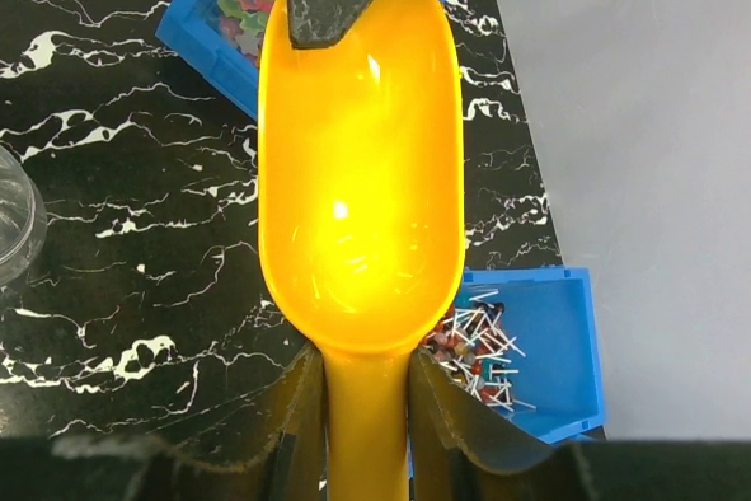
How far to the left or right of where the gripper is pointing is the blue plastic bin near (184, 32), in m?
0.126 to the left

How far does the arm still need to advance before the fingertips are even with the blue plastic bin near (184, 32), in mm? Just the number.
271

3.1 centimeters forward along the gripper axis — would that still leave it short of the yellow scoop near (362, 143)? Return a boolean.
True

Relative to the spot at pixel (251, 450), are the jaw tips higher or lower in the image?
Higher

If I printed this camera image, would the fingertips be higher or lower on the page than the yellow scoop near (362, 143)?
Lower

